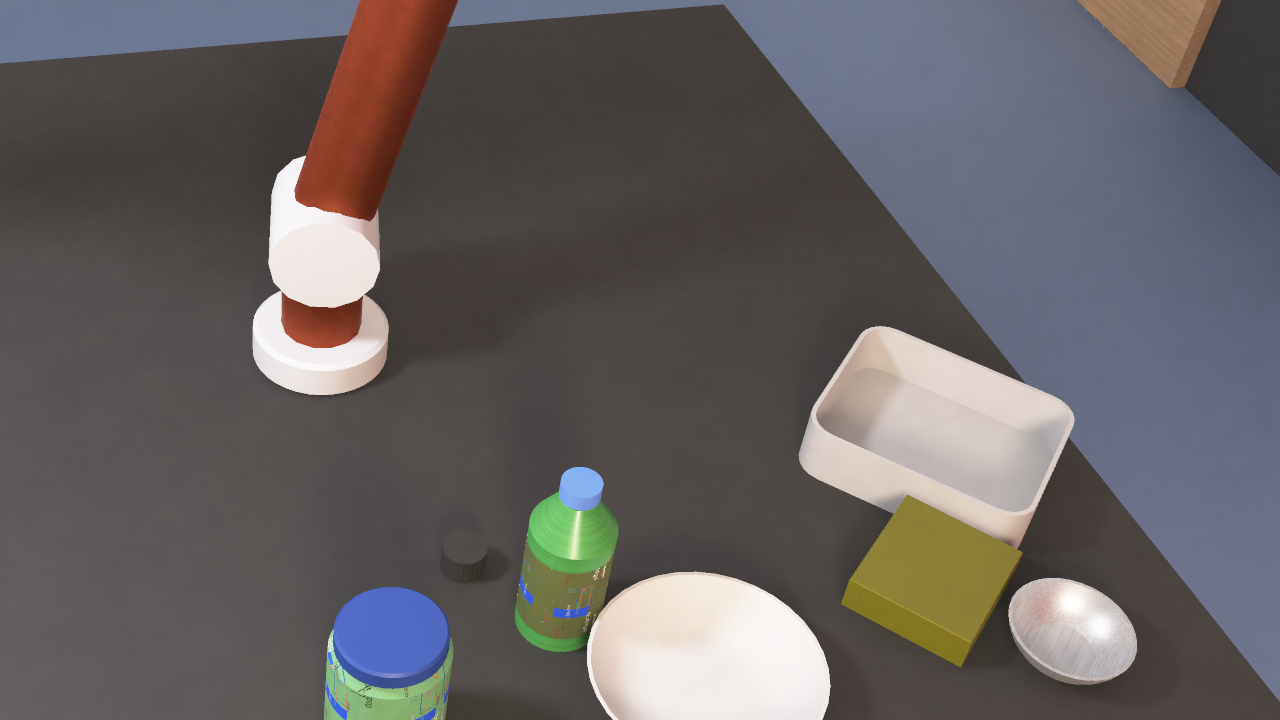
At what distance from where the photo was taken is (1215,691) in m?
1.348

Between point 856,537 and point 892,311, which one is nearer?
point 856,537

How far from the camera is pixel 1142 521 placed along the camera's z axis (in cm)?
239.9

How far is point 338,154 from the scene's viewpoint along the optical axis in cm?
131.2

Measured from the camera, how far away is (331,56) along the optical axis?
1827 mm

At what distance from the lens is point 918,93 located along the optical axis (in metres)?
3.165

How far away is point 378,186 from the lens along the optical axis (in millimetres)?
1343

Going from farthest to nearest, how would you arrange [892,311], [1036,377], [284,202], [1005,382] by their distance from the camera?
[1036,377] → [892,311] → [1005,382] → [284,202]

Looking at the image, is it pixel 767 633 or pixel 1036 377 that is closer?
pixel 767 633

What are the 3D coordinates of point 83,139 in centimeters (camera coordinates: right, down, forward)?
(-53.4, -21.2, 165.5)

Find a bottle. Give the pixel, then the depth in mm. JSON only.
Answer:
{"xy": [566, 564], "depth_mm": 1215}

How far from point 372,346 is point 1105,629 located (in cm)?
63.8

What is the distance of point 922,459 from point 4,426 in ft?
2.490

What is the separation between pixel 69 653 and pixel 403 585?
0.243m

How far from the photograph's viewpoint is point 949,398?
155.7 cm

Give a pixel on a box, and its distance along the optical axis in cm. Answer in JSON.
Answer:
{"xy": [932, 579], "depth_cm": 134.9}

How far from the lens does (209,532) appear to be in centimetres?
131.3

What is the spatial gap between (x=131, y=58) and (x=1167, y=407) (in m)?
1.600

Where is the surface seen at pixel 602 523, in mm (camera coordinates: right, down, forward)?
(-26, 116, 1218)
